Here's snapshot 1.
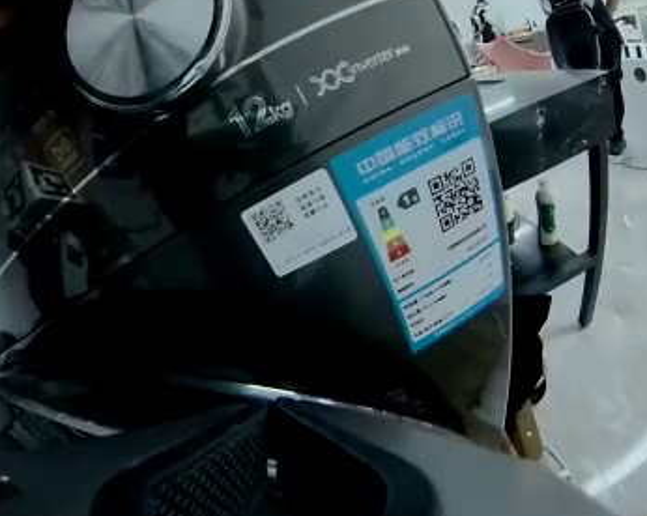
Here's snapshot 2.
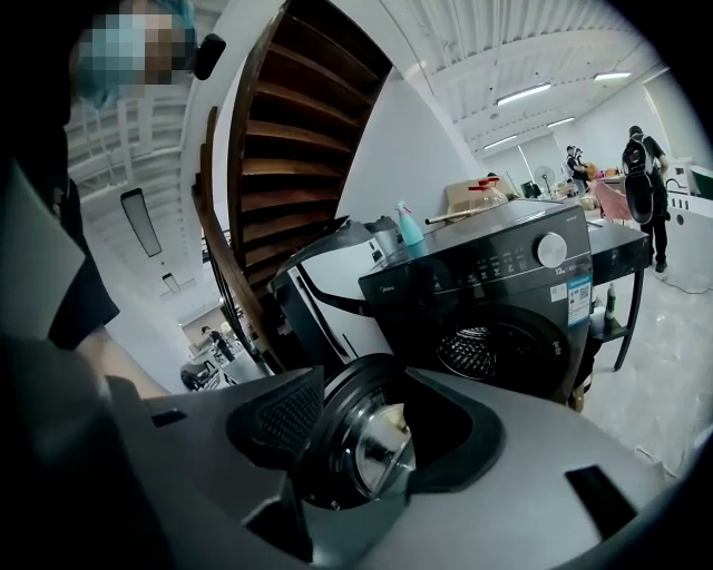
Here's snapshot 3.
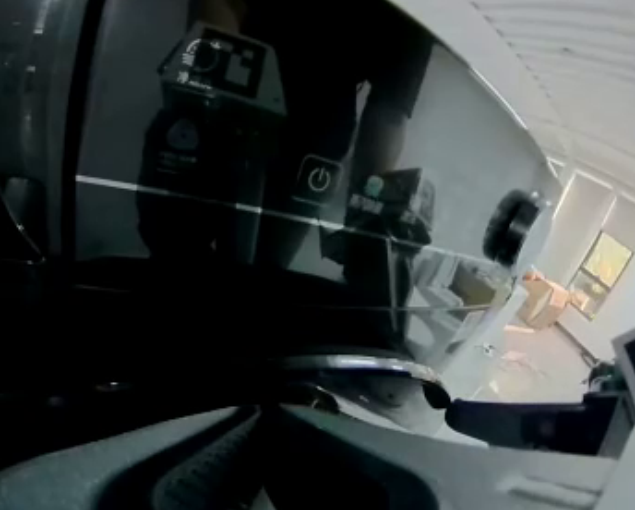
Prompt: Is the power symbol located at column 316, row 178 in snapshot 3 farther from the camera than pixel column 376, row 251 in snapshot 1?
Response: nope

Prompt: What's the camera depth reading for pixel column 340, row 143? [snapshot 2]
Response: around 1.385 m

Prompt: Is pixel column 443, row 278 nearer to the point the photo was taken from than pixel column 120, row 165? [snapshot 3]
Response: nope

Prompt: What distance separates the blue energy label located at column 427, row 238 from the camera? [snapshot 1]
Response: around 0.127 m

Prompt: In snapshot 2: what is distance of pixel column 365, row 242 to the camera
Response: around 0.876 m

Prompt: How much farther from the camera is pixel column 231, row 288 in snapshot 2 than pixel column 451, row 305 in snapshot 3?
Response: 1.143 m

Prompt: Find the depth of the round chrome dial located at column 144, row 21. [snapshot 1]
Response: around 0.063 m

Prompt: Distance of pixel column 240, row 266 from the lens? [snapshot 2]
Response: around 1.402 m

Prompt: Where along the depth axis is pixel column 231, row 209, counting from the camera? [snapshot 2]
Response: around 1.028 m

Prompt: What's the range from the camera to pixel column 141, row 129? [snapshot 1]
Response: around 0.089 m

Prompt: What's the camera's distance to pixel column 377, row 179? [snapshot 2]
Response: around 1.593 m

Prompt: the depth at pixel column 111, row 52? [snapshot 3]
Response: around 0.055 m

